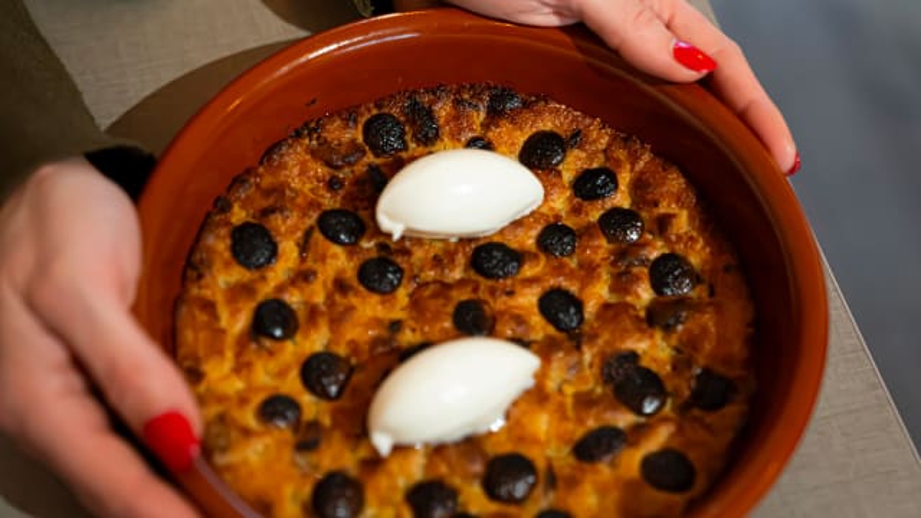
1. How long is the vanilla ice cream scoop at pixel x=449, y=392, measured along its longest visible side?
approximately 59 millimeters
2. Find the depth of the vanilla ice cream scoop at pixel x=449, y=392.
approximately 470 millimeters
